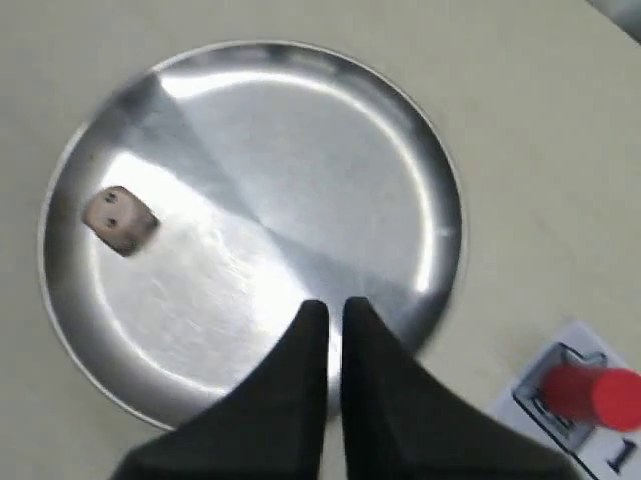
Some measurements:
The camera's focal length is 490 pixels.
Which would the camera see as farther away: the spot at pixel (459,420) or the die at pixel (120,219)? die at pixel (120,219)
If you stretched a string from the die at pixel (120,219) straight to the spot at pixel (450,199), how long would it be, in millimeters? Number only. 209
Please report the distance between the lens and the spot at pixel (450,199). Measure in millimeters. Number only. 333
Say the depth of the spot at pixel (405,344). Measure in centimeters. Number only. 30.8
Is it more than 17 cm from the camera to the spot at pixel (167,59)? yep
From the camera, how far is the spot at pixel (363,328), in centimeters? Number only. 9.8
